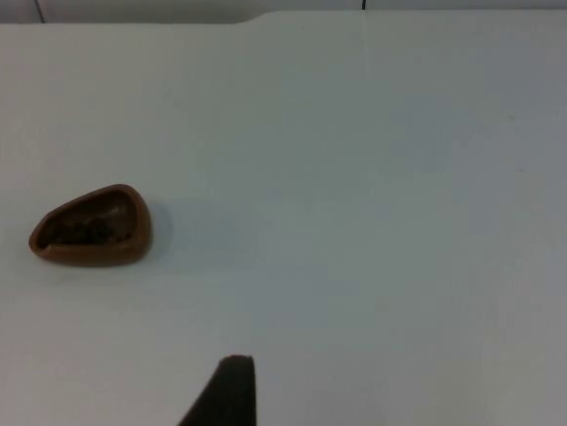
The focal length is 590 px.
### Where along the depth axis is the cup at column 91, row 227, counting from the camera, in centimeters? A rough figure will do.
50 cm

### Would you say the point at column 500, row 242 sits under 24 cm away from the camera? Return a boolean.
false

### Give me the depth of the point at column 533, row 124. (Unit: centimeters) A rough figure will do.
59 cm

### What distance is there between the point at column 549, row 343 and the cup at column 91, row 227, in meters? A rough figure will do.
0.37 m

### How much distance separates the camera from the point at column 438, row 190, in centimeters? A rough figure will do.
53 cm

